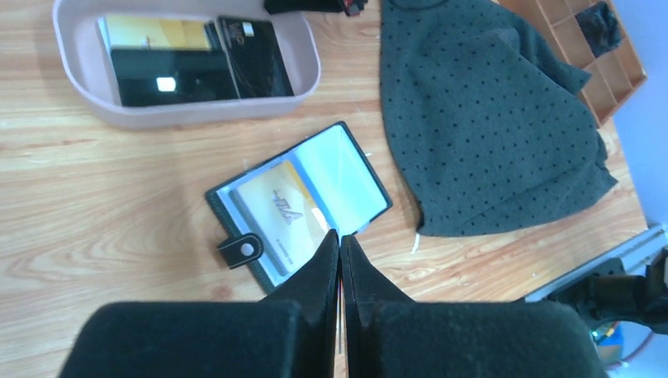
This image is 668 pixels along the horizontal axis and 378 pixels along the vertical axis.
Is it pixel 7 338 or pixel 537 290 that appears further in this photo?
pixel 537 290

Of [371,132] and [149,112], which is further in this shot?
[371,132]

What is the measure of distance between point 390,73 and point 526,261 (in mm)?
305

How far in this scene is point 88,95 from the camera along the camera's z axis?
24.5 cm

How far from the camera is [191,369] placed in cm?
3.1

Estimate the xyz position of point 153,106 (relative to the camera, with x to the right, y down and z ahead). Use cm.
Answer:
(-14.1, -6.5, 28.1)

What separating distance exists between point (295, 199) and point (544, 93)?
341 mm

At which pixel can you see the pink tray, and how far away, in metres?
[191, 113], 0.281 metres

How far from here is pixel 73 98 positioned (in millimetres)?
268

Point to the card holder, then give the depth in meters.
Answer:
(239, 249), 0.271 meters

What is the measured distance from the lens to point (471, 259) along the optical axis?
0.420 meters

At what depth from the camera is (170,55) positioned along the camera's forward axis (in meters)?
0.296

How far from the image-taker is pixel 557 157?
1.499ft

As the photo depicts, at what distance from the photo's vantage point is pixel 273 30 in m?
0.341

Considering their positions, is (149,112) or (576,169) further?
(576,169)

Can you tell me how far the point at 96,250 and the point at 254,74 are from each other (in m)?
0.190

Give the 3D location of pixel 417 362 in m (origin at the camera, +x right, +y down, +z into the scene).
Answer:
(0.007, 0.015, 0.030)

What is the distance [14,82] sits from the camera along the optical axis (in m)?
0.254

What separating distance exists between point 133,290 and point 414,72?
1.176ft
